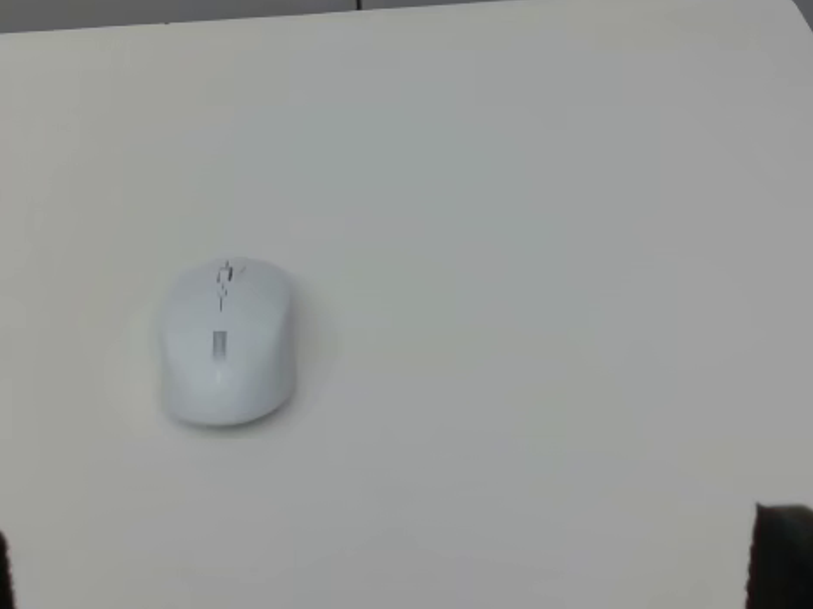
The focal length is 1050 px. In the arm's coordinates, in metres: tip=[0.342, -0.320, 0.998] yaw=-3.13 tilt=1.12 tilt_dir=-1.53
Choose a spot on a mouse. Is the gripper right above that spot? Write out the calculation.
Mouse: at (226, 342)
Going straight down, the gripper lands: below the image
Gap right in the image ≈ -0.059 m
Gap up in the image ≈ 0.239 m
Image right, in the arm's axes = (cos(yaw), sin(yaw)) = (cos(-3.13), sin(-3.13)) = (-1.000, -0.012)
Image up, in the arm's axes = (-sin(yaw), cos(yaw)) = (0.012, -1.000)
Move = gap right * image right + gap up * image up = -0.059 * (-1.000, -0.012) + 0.239 * (0.012, -1.000) = (0.062, -0.238) m
New position = tip + move = (0.342, -0.320) + (0.062, -0.238) = (0.404, -0.558) m
Length of the move = sqrt(0.062^2 + (-0.238)^2) = 0.246 m
Lined up (within 0.02 m)? 0.246 >= 0.02, so no
